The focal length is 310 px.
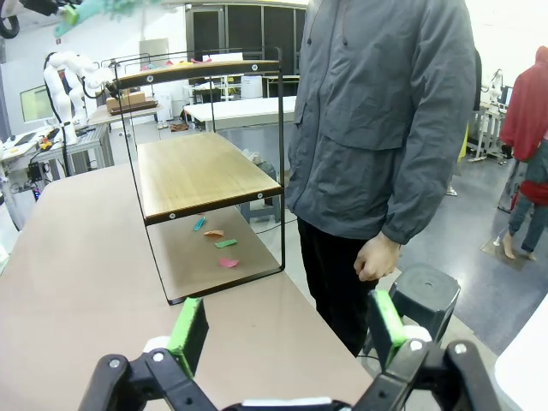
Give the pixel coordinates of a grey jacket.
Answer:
[385, 128]

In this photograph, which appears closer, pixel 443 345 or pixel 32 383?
pixel 32 383

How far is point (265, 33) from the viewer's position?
257.02 inches

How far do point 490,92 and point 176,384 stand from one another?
478.2cm

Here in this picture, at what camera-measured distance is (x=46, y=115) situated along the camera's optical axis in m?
2.364

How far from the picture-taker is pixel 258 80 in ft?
16.582

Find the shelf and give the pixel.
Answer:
(205,171)

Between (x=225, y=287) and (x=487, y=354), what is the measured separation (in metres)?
1.337

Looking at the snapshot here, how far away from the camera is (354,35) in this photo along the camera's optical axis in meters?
0.492

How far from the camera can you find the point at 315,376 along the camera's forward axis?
0.349 m

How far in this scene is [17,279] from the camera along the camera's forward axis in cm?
48.3

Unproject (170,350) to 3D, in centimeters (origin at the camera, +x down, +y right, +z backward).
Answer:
(5.2, -4.0, -10.5)

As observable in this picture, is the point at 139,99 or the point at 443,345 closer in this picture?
the point at 443,345

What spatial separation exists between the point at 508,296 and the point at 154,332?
72.54 inches

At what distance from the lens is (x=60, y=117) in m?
1.827

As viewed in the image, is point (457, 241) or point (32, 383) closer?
point (32, 383)

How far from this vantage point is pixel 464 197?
253.3 cm

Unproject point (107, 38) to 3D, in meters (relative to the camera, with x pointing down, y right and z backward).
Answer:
(-3.373, -3.218, -4.620)

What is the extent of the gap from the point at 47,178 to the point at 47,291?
82.73 inches
